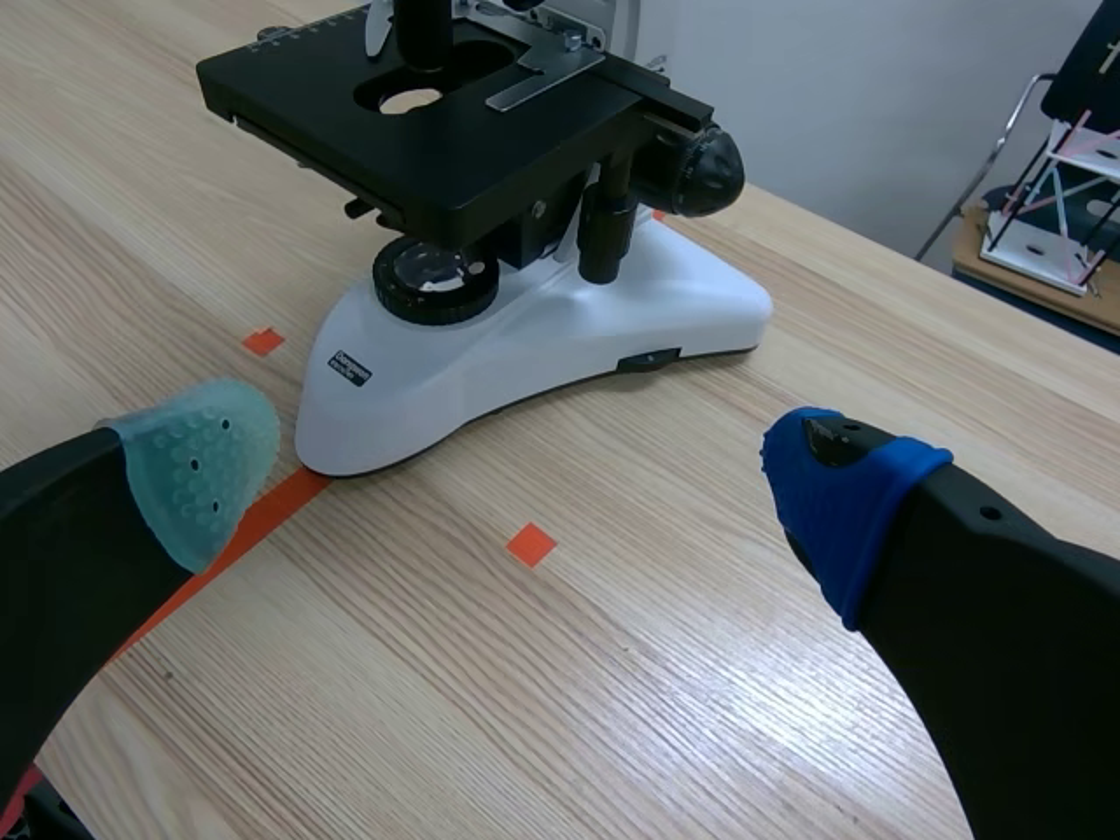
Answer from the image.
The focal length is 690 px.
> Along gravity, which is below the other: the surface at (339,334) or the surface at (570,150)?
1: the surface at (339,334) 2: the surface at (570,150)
1: the surface at (339,334)
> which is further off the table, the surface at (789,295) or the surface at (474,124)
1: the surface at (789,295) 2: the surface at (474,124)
2: the surface at (474,124)
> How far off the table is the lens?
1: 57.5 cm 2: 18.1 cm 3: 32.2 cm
3: 32.2 cm
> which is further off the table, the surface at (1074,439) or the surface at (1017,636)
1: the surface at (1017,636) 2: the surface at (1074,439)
1: the surface at (1017,636)
